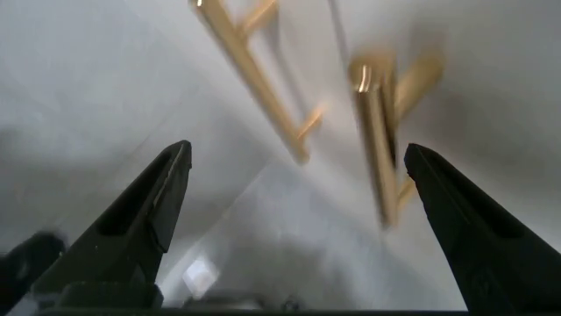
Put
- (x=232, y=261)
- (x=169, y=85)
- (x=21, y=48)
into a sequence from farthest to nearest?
(x=232, y=261)
(x=169, y=85)
(x=21, y=48)

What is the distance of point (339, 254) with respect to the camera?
29.32 inches

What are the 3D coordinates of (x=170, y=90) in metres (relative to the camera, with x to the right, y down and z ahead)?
(-0.221, -0.134, 0.578)

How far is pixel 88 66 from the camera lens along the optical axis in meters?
0.468

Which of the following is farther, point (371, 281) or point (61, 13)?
point (371, 281)

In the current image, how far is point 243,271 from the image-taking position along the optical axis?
32.50 inches

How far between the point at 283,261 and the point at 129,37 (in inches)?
25.24

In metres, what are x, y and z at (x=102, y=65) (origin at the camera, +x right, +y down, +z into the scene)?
(-0.298, -0.154, 0.480)

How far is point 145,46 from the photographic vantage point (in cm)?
50.4

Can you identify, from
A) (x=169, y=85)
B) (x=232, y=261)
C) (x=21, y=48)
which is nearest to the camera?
(x=21, y=48)

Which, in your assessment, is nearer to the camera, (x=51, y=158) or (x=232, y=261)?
(x=51, y=158)

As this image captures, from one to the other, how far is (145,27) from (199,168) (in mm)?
362

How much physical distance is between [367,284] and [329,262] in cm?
10.7

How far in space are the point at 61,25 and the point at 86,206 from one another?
357mm

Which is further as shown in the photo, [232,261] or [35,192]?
[232,261]

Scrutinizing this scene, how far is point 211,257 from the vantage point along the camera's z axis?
0.876m

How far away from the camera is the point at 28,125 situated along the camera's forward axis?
46.3cm

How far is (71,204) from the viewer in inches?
22.65

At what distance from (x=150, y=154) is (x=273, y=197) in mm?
390

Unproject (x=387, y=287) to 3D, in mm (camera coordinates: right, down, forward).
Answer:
(254, 308, 674)

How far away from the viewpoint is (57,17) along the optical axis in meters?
0.413

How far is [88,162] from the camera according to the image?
553mm

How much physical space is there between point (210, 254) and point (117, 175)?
402 mm
